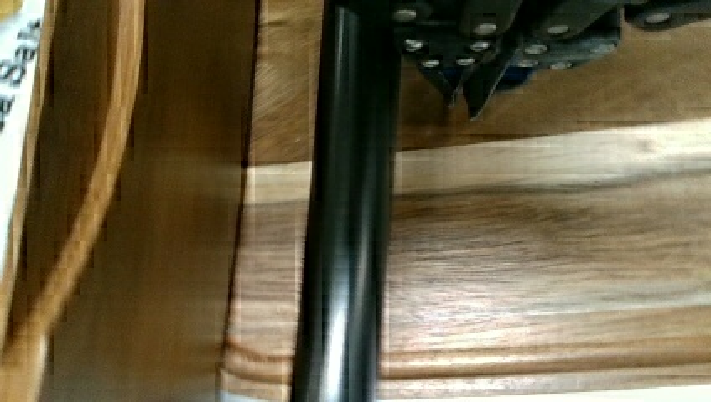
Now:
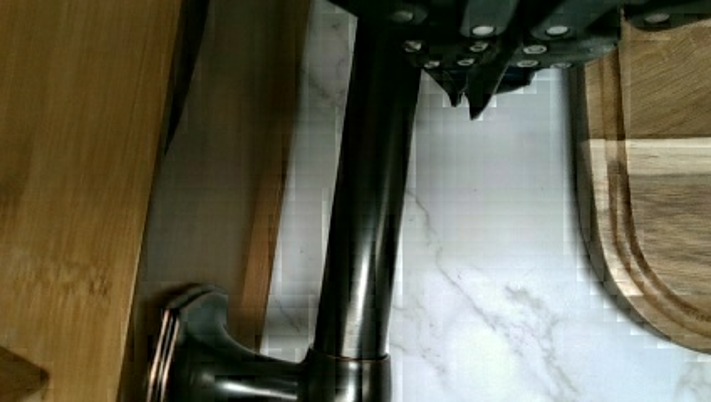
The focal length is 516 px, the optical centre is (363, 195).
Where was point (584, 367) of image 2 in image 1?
out of view
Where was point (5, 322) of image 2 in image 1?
out of view
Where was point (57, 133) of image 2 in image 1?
out of view
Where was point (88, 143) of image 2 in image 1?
out of view
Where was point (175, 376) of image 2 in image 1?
out of view
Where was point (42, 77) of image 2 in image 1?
out of view
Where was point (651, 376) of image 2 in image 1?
out of view
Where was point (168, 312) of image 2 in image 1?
out of view
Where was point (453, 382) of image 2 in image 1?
out of view
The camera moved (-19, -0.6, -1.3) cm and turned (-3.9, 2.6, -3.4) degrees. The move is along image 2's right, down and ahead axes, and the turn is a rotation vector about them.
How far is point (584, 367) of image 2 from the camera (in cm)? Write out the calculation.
Match in image 1: out of view, so can't triangulate
Estimated depth ≈ 21.8 cm
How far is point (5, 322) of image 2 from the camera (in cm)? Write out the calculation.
Match in image 1: out of view, so can't triangulate
Estimated depth ≈ 10.2 cm
